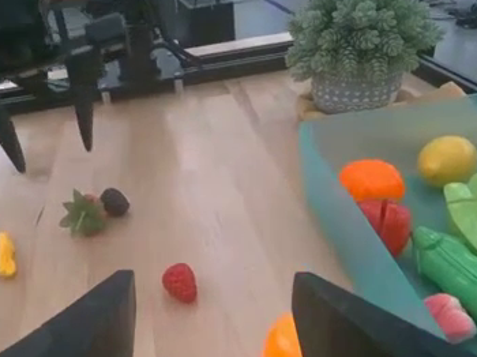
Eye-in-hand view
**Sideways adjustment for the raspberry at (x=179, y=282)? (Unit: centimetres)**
1.0 to the left

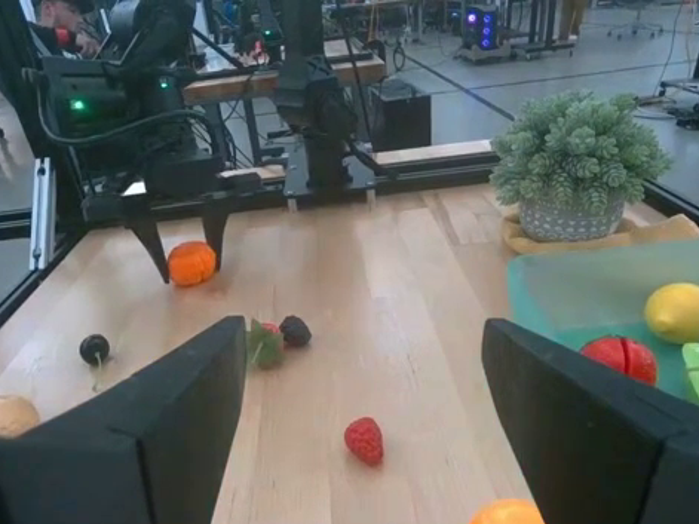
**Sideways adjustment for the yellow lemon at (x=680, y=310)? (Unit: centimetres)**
23.8 to the right

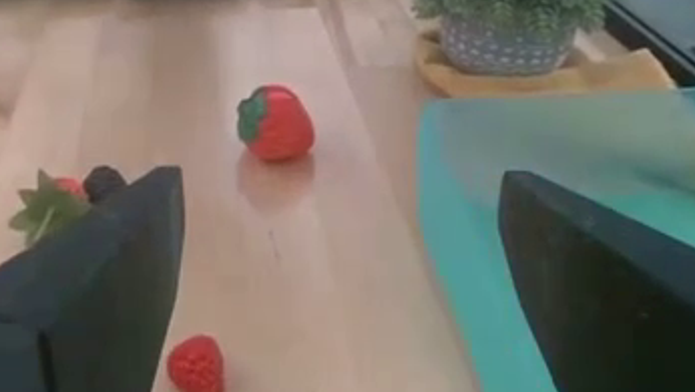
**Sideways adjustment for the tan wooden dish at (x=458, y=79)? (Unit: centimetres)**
11.6 to the right

